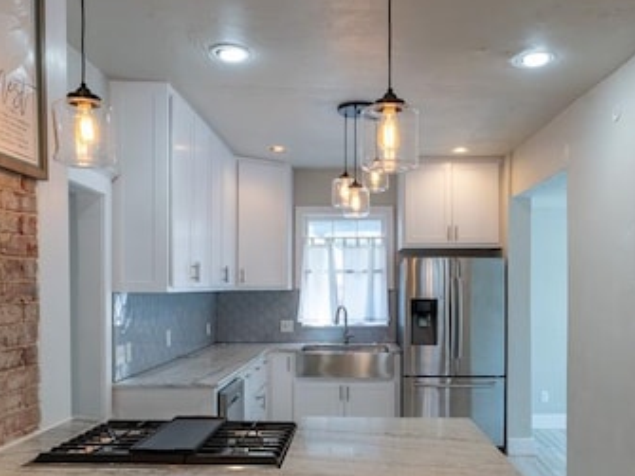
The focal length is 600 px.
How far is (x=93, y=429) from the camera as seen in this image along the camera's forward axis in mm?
1906

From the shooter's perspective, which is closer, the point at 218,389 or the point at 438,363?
the point at 218,389

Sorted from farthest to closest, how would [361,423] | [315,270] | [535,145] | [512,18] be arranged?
[315,270] > [535,145] > [512,18] > [361,423]

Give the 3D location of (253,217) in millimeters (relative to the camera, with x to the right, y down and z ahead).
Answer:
(-508, -155, 4877)

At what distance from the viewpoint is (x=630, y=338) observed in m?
2.66

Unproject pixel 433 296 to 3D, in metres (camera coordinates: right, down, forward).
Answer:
(0.91, 0.47, 4.61)

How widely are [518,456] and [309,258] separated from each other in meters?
2.40

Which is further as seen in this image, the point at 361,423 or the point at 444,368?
the point at 444,368

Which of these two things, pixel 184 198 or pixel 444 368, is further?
pixel 444 368

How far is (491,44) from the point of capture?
2.62 metres

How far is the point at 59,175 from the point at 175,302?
7.28ft

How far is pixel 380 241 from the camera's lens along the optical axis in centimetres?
530

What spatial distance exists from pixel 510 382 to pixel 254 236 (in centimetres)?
235

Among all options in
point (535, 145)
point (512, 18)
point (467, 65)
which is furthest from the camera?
point (535, 145)

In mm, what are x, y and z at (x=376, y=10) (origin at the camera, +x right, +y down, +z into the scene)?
(228, -852, 2335)

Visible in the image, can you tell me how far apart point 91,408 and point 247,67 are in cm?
178

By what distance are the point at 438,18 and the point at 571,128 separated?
1.51 meters

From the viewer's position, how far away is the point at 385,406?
4531mm

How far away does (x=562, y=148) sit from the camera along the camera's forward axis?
3632mm

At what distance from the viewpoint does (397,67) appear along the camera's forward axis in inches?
114

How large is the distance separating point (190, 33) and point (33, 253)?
115 cm

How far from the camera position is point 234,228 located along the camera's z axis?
4.67m

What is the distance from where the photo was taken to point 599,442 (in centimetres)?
295
